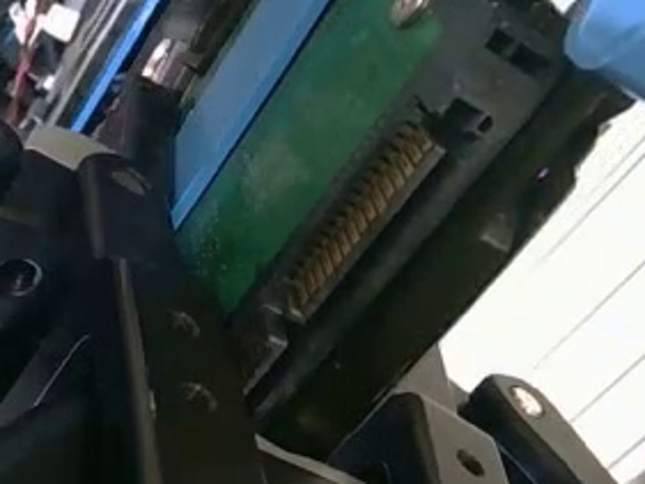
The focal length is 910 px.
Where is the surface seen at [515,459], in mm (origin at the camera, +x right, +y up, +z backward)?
(24, -27, -121)

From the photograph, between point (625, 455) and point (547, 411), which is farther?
point (625, 455)

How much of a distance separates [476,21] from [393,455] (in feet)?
0.157

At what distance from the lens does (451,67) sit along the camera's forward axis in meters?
0.099

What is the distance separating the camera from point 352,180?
107mm

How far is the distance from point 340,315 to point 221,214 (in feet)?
0.089

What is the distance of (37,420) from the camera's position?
0.080m

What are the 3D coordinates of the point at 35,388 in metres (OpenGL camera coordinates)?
(-0.033, -0.017, -0.102)

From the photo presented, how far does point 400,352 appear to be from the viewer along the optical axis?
4.35 inches

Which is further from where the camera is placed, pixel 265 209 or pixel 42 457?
pixel 265 209

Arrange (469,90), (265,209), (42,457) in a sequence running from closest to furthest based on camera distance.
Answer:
(42,457) → (469,90) → (265,209)

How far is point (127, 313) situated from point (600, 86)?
0.051 m

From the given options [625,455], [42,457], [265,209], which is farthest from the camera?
[625,455]

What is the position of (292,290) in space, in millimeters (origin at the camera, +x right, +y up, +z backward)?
(-4, -6, -111)

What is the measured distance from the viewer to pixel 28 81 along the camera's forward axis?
274 mm

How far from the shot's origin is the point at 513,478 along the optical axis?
120 millimetres

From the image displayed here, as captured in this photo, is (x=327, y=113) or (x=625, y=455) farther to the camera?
(x=625, y=455)

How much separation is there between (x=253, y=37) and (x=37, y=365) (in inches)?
2.36

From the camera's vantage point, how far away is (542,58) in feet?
0.315

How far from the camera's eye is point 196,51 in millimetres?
164

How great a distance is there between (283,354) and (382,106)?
0.032 m

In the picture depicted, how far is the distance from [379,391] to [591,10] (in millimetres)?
50

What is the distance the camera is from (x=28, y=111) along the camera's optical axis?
0.906ft
